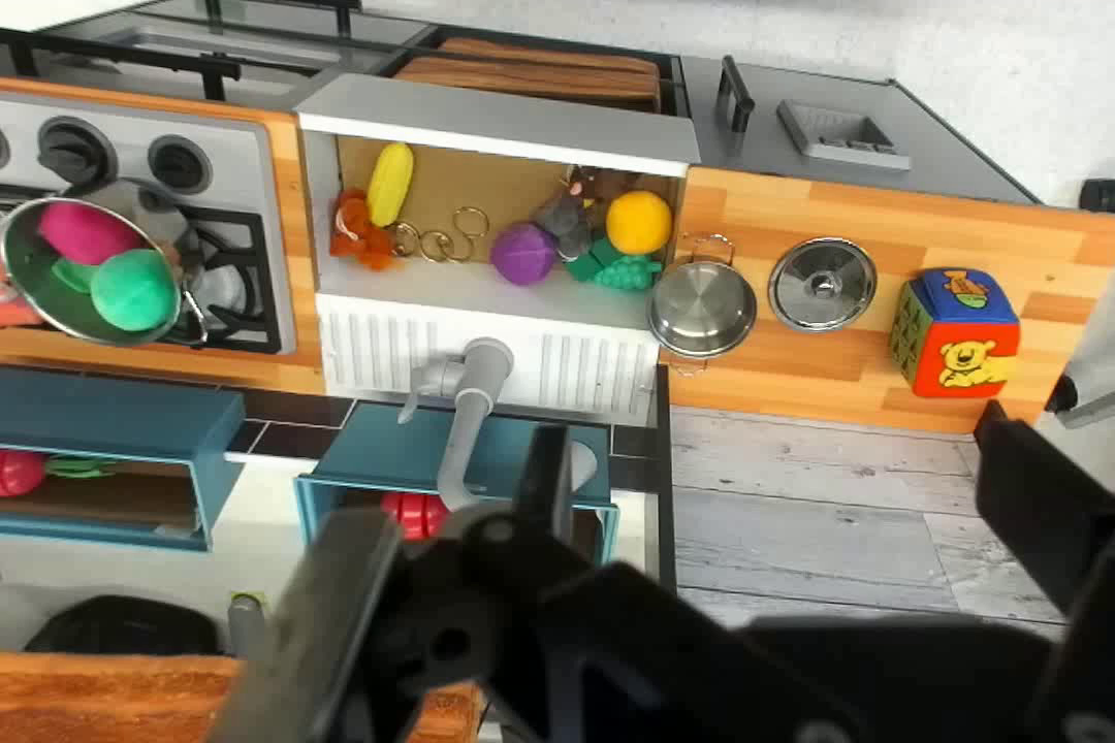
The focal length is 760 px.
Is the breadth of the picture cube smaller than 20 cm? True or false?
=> True
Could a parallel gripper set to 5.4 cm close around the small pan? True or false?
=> False
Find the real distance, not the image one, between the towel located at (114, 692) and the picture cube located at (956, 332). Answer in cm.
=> 62.0 cm
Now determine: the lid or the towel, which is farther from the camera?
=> The lid
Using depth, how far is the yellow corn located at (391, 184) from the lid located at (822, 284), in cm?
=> 41.5 cm
